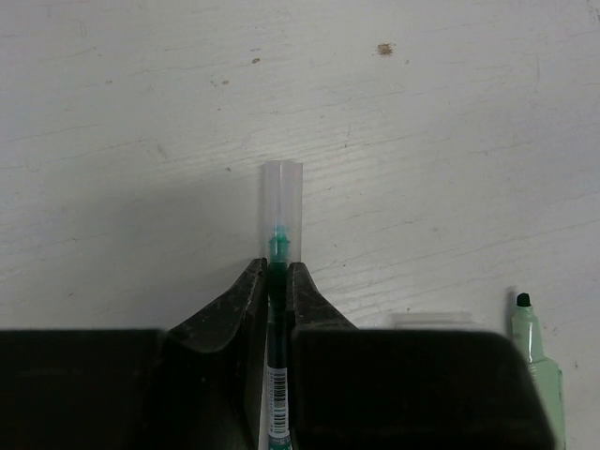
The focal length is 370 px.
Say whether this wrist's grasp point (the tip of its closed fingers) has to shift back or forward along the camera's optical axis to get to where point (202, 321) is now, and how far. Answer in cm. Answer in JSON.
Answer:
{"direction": "back", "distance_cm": 6.3}

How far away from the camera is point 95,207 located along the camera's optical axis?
0.461ft

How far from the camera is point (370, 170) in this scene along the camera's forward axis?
0.158 meters

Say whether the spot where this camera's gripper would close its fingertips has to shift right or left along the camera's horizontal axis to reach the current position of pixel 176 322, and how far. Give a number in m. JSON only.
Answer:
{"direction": "left", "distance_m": 0.042}

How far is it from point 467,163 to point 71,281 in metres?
0.173

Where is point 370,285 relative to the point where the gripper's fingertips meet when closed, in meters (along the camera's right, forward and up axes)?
(0.039, 0.012, -0.008)

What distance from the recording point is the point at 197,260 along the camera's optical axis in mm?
148

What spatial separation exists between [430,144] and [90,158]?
0.460ft

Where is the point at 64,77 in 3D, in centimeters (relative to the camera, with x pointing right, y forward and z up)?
(-8.6, 13.6, 5.7)

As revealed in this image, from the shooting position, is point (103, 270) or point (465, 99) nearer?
point (103, 270)

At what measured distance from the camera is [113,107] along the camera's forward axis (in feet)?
0.458

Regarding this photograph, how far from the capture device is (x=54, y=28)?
0.134 metres

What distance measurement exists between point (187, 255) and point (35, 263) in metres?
0.056

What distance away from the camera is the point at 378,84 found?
0.156 metres

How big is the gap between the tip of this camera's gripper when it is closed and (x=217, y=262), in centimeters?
2.5

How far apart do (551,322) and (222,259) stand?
16.1 cm

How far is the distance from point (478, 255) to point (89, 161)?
0.170 meters

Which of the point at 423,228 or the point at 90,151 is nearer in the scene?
the point at 90,151

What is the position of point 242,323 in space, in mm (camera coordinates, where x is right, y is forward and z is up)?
(-12, 84, -22)

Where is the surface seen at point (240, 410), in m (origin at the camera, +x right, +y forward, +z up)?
(-0.009, 0.066, -0.033)

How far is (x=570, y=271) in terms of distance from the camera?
17.8 centimetres

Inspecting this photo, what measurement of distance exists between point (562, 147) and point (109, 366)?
208 millimetres

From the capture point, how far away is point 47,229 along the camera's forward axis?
0.454 feet

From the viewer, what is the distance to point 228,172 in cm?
14.8

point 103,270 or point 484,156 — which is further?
point 484,156
